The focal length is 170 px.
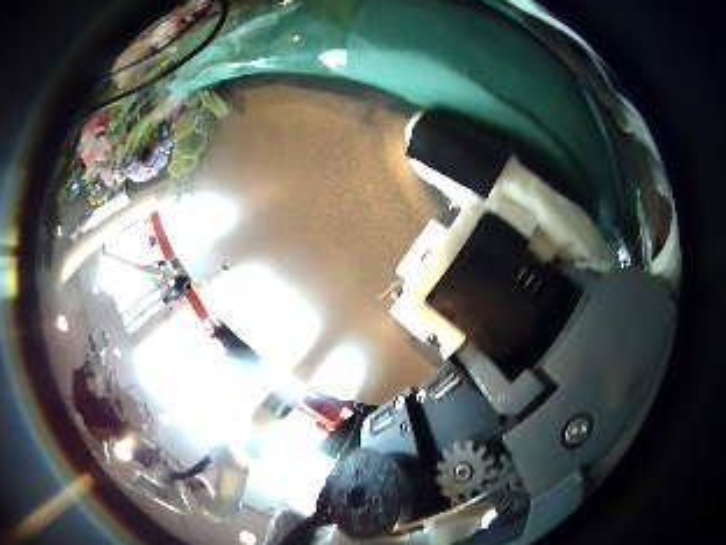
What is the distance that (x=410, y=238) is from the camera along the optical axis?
0.075 m

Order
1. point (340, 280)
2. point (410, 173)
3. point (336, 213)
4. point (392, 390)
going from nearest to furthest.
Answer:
point (410, 173)
point (336, 213)
point (340, 280)
point (392, 390)

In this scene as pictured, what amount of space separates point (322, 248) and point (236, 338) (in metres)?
1.182

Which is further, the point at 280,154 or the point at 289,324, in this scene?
the point at 289,324

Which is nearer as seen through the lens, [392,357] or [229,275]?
[392,357]

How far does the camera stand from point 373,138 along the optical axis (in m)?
0.059

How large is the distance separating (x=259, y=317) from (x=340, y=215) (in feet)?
0.645

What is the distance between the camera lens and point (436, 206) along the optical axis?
63mm

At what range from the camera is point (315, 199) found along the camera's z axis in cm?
8.4

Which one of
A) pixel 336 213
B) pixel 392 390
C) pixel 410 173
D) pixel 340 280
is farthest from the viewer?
pixel 392 390

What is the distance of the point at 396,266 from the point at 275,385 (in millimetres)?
492

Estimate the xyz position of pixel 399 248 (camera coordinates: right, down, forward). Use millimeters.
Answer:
(17, -11, 79)

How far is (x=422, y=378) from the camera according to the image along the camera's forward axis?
0.407 feet

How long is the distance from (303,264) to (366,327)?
60 millimetres

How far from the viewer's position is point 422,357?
0.364 ft

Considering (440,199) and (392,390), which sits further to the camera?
(392,390)

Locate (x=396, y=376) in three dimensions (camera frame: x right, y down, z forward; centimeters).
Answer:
(2.9, 8.9, 13.7)

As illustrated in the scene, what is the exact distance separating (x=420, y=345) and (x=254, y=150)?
0.162 metres

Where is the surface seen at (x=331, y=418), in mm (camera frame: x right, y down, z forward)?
(-315, 1518, 1482)

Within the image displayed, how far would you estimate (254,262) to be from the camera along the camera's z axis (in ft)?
0.455

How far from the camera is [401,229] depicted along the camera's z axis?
0.074 m

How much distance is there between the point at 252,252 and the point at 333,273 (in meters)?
0.084

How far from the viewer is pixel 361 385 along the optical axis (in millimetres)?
178
